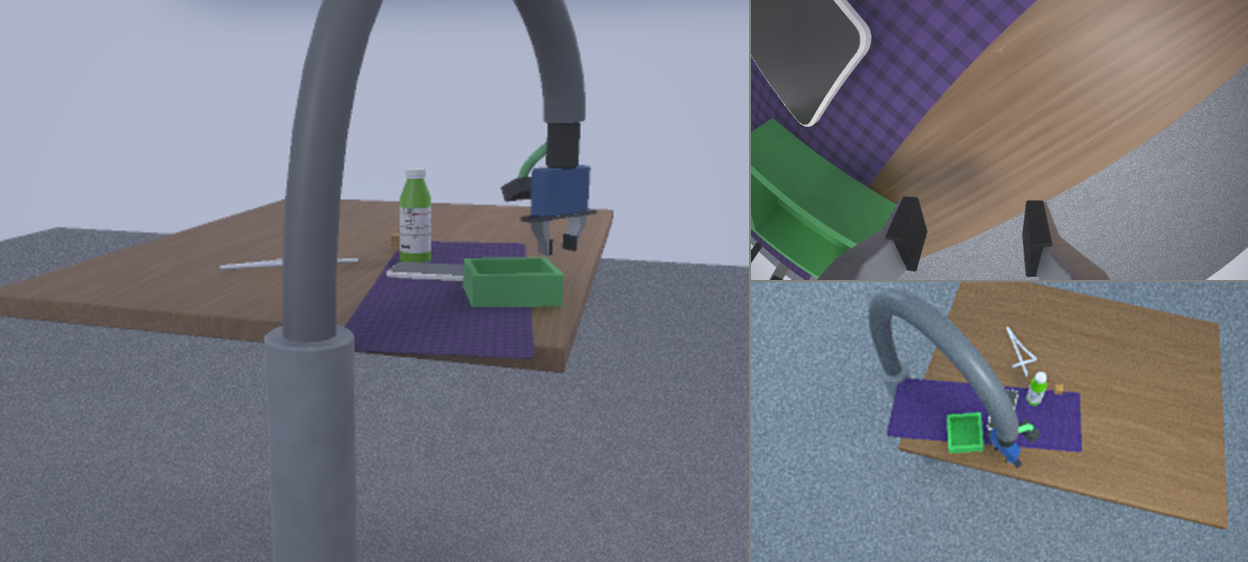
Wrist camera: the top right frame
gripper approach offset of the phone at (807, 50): 2.8 centimeters
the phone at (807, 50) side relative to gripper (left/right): left
